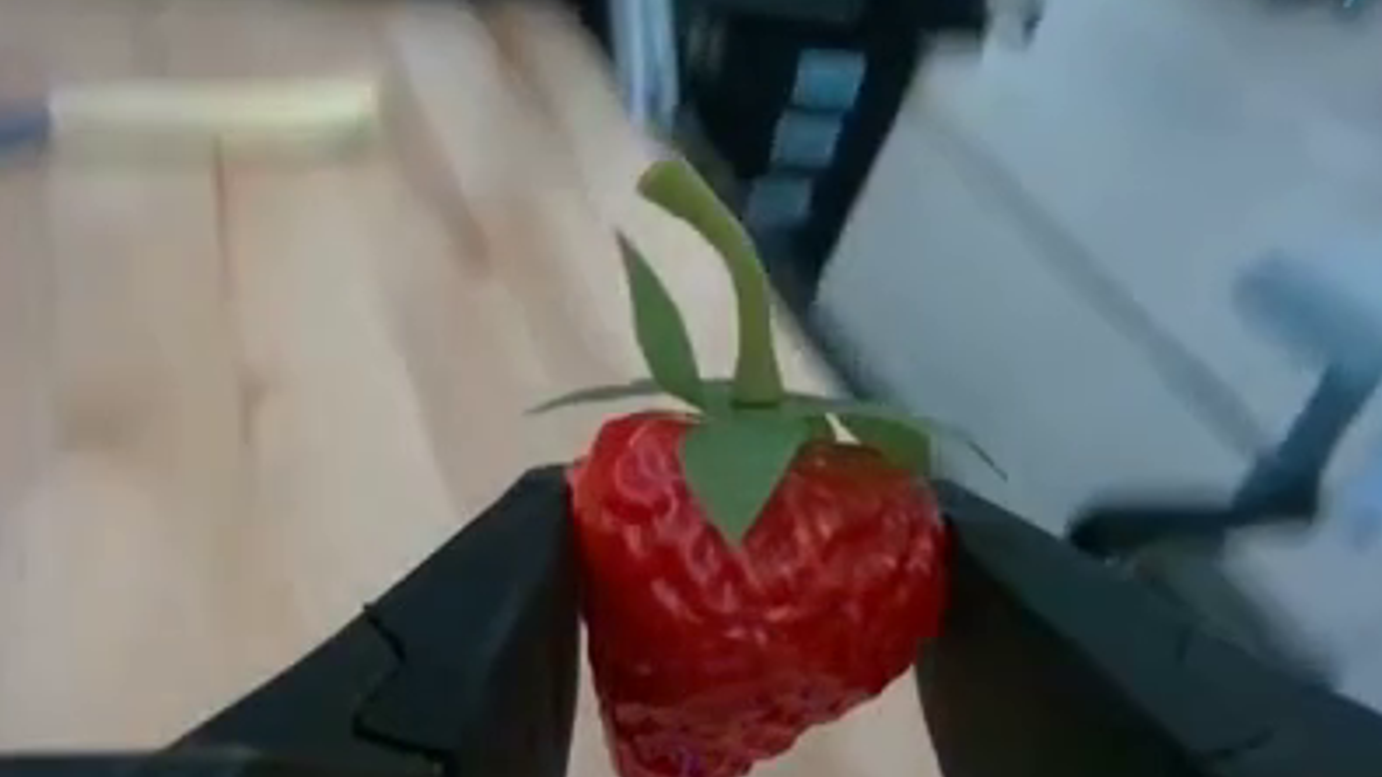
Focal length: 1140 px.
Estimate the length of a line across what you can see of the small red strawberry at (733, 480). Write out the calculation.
Actual size ≈ 3.1 cm
Edges: (571, 499), (929, 458)
Apparent size = √((929 - 571)² + (499 - 458)²) = 360 px
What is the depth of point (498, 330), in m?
0.348
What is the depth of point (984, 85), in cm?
306.0
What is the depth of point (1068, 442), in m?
1.878
